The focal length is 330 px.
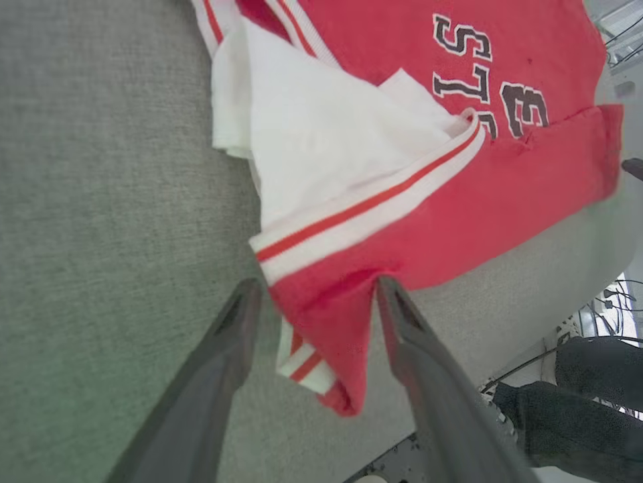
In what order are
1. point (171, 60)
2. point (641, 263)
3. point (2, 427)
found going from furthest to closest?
point (641, 263), point (171, 60), point (2, 427)

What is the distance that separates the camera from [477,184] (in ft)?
0.688

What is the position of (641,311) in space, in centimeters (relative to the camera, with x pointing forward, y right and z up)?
(119.4, 126.0, -27.5)

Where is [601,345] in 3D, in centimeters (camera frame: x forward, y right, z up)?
(79.5, 73.0, -26.9)

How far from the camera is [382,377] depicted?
6.60 inches

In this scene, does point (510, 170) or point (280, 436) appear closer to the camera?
point (280, 436)

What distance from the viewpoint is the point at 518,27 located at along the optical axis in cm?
26.4

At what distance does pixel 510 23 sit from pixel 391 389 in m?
0.292

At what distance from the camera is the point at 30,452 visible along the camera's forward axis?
9.0cm

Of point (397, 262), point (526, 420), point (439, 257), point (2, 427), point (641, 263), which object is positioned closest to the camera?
point (2, 427)

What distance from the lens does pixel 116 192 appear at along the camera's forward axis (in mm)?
106

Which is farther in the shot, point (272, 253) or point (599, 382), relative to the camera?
point (599, 382)

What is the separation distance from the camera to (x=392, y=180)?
5.53 inches

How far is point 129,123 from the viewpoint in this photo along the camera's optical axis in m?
0.109

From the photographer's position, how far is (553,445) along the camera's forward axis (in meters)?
0.554

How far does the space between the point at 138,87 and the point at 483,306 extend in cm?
22.9

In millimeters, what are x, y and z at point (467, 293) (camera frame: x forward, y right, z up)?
(210, 97, -34)

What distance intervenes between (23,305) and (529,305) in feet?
1.016

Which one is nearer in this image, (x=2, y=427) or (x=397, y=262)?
(x=2, y=427)

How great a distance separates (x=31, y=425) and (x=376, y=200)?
0.137m

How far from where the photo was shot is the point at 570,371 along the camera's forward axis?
826 millimetres

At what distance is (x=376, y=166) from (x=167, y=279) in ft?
0.306

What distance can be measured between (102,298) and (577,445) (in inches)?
29.28
